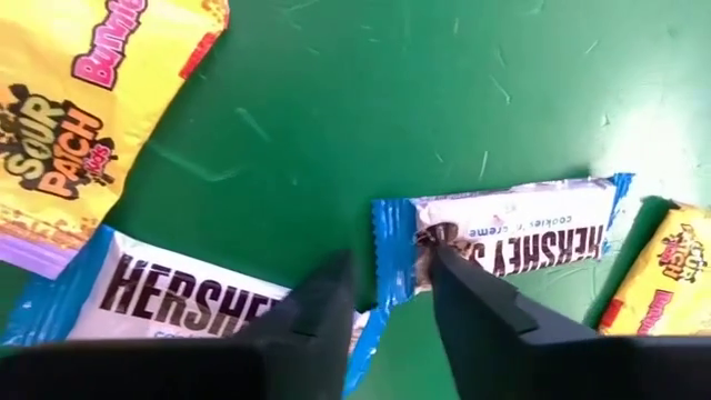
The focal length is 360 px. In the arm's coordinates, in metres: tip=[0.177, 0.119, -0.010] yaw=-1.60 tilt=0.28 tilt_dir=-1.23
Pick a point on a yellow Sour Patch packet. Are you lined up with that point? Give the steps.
Yellow Sour Patch packet: at (78, 123)
Going straight down, the gripper lands at: (395, 262)
Error right in the image ≈ -0.070 m
Error up in the image ≈ 0.043 m
Image right, in the arm's axes = (cos(yaw), sin(yaw)) = (cos(-1.60), sin(-1.60)) = (-0.029, -1.000)
Image up, in the arm's axes = (-sin(yaw), cos(yaw)) = (1.000, -0.029)
Move = error right · image right + error up · image up = -0.070 · (-0.029, -1.000) + 0.043 · (1.000, -0.029) = (0.045, 0.069) m
Goal = tip + move = (0.177, 0.119) + (0.045, 0.069) = (0.222, 0.188) m
Length of the move = √(0.045² + 0.069²) = 0.082 m
Lined up (within 0.02 m)? 0.082 ≥ 0.02, so no
